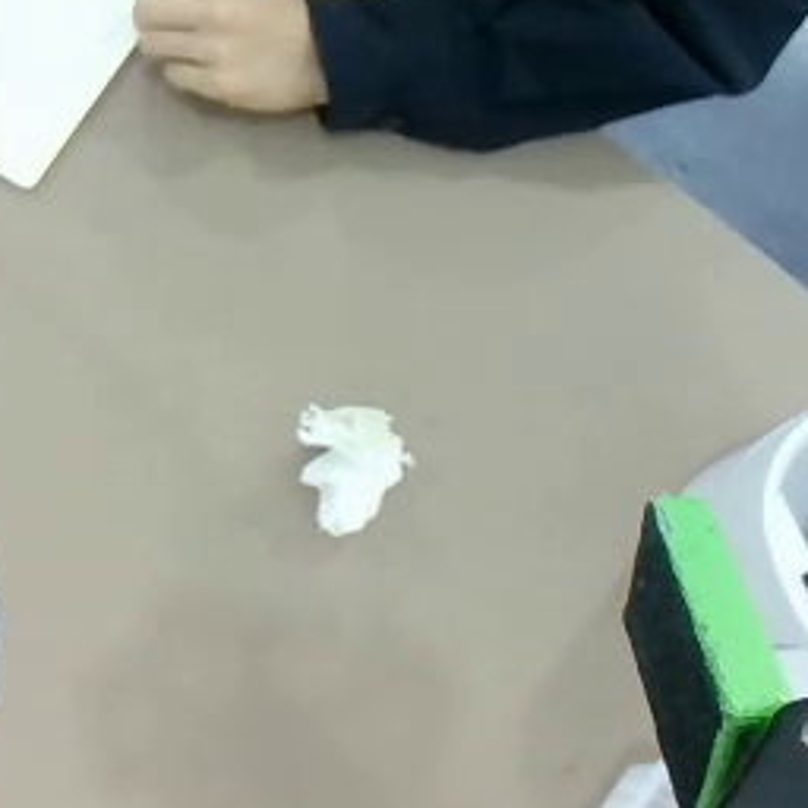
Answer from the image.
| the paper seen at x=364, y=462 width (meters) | 0.053 |
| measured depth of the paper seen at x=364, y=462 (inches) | 22.8 |
